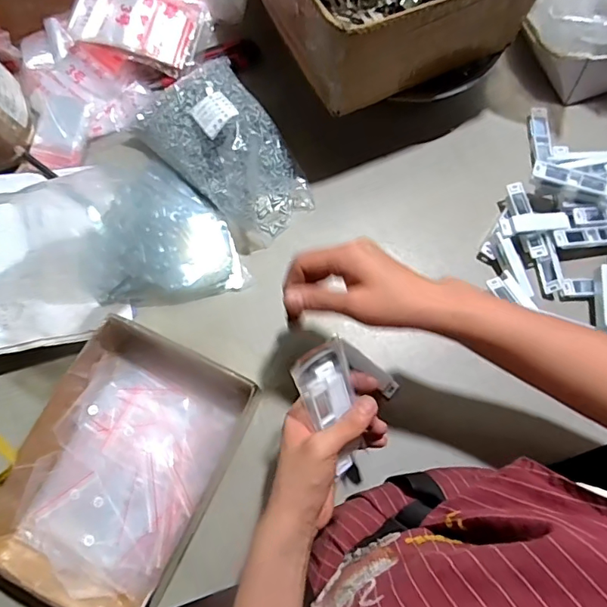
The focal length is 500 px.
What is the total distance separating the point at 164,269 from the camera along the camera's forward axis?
559mm

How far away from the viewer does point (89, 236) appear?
0.572 meters

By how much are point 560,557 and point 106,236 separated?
20.67 inches

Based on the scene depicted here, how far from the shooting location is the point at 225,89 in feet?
1.918

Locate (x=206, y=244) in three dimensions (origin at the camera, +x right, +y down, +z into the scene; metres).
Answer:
(-0.110, -0.067, 0.564)

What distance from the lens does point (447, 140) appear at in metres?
0.648

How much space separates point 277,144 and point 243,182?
2.54 inches

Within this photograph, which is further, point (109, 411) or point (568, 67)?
point (568, 67)

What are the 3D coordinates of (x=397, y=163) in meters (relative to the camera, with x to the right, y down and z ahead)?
(0.123, -0.182, 0.648)

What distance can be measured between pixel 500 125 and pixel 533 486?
0.497 meters

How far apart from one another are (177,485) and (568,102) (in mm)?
666

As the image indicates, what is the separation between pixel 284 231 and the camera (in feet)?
1.986

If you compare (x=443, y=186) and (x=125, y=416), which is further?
(x=443, y=186)

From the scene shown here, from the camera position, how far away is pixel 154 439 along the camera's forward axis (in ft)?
1.687

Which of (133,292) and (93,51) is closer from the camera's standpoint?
(133,292)

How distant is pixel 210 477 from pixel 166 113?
0.414 m

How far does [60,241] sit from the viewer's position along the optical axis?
56.6cm

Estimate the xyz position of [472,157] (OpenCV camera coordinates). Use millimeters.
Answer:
(217, -188, 641)

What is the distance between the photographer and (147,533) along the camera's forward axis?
1.570ft

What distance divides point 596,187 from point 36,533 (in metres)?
0.709

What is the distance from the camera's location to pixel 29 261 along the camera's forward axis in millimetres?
555
